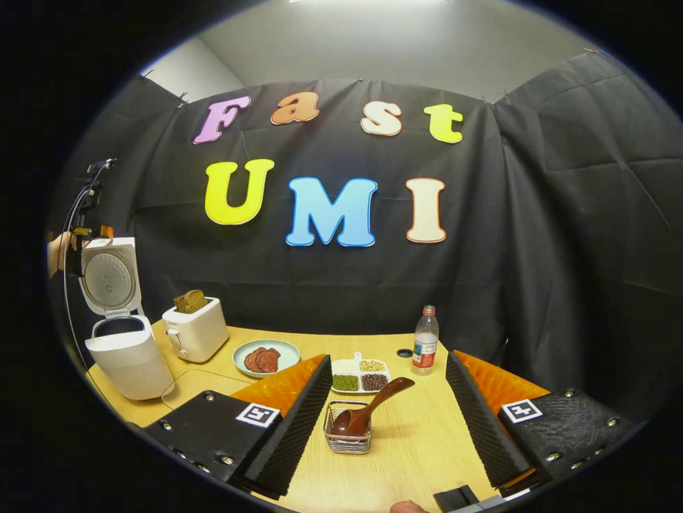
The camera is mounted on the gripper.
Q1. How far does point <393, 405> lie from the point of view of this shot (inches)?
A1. 15.2 in.

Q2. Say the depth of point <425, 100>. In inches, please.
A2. 34.6 in.

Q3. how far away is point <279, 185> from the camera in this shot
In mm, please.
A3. 891 mm.

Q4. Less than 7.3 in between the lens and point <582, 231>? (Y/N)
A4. N.

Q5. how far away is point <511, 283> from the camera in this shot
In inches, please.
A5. 25.8 in.

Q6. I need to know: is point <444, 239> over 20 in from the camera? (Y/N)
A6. Y.

